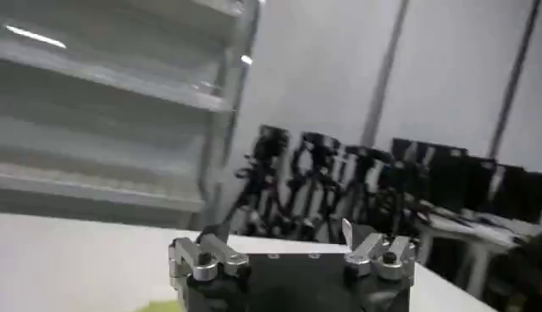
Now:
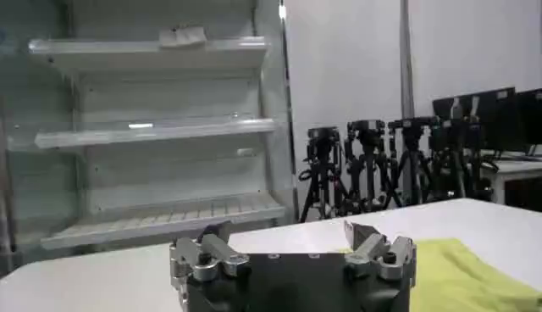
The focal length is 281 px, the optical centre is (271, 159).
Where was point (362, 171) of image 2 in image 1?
[303, 187]
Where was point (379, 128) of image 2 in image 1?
[333, 148]
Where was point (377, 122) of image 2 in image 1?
[333, 141]
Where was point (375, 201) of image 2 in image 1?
[307, 221]
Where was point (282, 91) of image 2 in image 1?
[238, 71]
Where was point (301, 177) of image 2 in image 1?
[237, 174]
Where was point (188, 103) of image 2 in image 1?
[134, 51]
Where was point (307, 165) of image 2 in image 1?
[247, 163]
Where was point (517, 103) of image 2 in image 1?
[467, 167]
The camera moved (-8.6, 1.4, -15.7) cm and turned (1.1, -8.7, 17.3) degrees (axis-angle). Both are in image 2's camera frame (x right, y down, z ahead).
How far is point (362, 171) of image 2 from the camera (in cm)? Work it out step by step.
In image 1: (303, 187)
Lens distortion: small
Corrected for the turn = (303, 187) rotated by (-1.1, 8.7, -17.3) degrees = (355, 176)
Parallax in x = 355 - 362 = -7 px, too small to triangulate
Depth by eye ≈ 145.0 cm
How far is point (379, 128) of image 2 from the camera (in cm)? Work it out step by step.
In image 1: (333, 148)
Lens distortion: small
Corrected for the turn = (333, 148) rotated by (-1.1, 8.7, -17.3) degrees = (373, 128)
Parallax in x = 373 - 379 = -6 px, too small to triangulate
Depth by eye ≈ 150.1 cm
